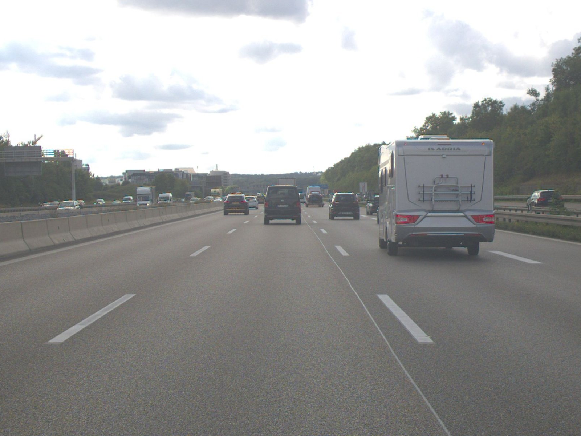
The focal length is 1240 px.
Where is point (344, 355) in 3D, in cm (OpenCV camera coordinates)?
(49, 125, 1138)

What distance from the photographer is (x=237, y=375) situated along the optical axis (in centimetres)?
1031

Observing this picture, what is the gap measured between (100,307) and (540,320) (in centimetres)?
568

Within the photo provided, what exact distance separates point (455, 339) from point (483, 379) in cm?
281

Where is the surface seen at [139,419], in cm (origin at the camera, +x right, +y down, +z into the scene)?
(-102, 135, 839)

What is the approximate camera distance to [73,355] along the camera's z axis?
1159 cm

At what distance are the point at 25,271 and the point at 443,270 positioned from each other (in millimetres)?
7925

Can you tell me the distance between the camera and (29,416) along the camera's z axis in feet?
27.3

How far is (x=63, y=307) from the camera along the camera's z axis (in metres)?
16.1

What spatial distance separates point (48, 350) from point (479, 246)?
18.9 meters

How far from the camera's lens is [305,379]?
10.1 meters

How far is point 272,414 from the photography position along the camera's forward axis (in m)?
8.52

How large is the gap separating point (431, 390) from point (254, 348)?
9.03ft

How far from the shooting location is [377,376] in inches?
398

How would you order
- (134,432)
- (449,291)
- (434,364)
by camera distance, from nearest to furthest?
(134,432) < (434,364) < (449,291)

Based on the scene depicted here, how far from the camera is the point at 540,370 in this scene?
35.0 feet

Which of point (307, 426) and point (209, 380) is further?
point (209, 380)

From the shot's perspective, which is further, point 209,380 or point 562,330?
point 562,330

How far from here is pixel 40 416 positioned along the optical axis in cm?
835

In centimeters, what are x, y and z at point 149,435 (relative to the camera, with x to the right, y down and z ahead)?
(-88, 134, 777)

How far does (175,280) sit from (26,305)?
15.5 ft

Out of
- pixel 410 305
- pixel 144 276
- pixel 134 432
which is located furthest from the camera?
pixel 144 276
